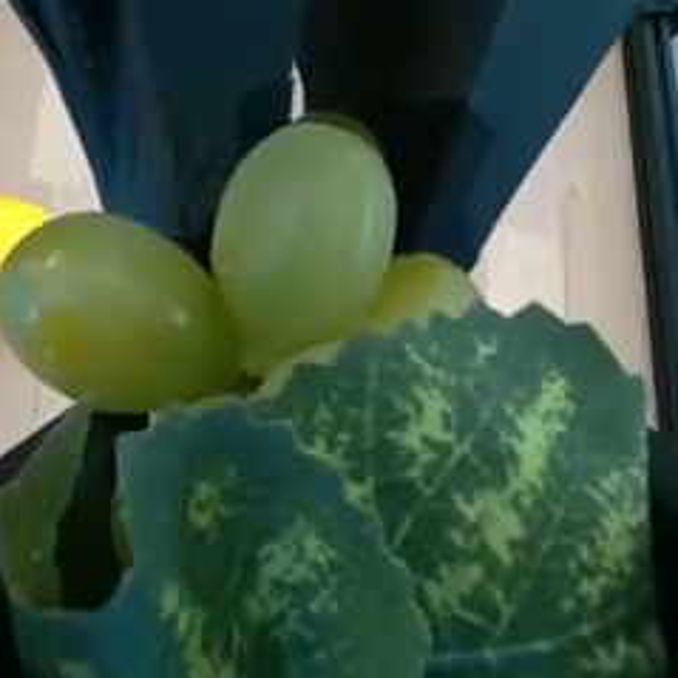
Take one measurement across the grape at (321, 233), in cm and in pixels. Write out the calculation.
True span: about 2.1 cm
Edges: (211, 270), (397, 209)
Span in the image = sqrt((397 - 211)^2 + (270 - 209)^2) = 196 px
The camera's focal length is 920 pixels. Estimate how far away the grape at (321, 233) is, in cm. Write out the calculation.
Depth = focal length * true span / span in the image = 920 * 2.1 / 196 = 9.9 cm
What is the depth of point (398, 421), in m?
0.07
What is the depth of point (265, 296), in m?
0.09
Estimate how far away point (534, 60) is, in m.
0.12
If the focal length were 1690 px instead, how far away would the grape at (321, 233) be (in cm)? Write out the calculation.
Depth = focal length * true span / span in the image = 1690 * 2.1 / 196 = 18.1 cm
